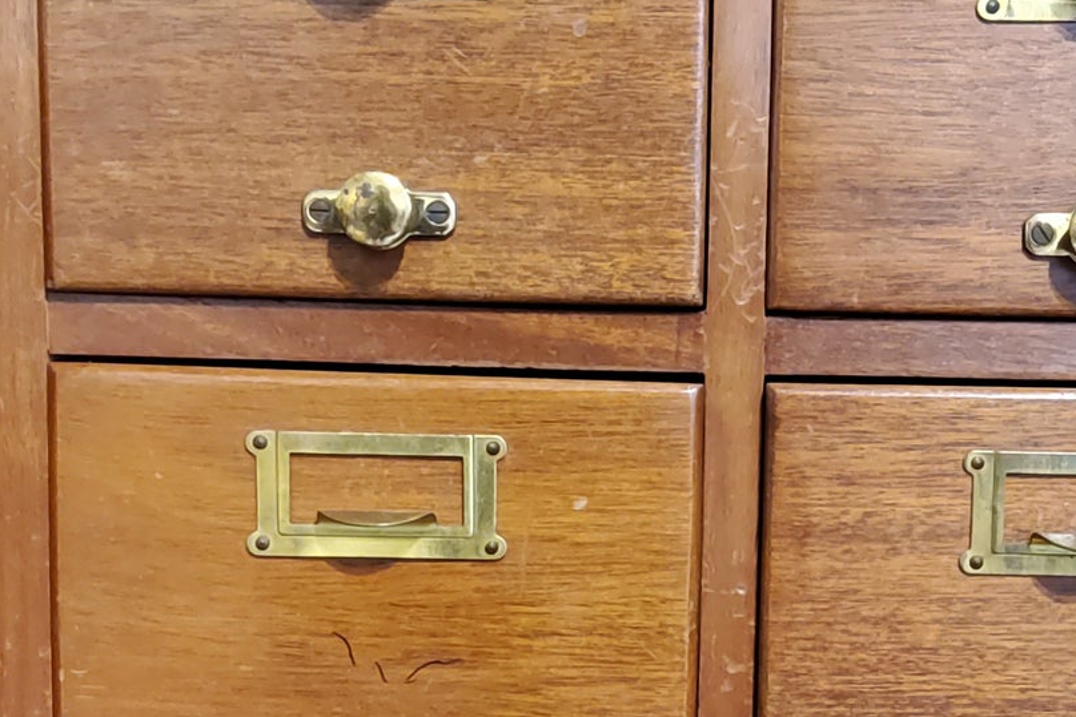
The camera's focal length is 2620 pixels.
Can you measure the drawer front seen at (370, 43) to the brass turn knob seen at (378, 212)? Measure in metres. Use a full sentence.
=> Measured in 3D, the distance from the drawer front seen at (370, 43) to the brass turn knob seen at (378, 212) is 0.047m.
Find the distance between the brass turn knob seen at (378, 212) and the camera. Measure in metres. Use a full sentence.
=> The distance from the camera to the brass turn knob seen at (378, 212) is 0.719m.
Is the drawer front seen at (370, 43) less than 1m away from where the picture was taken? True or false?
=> true
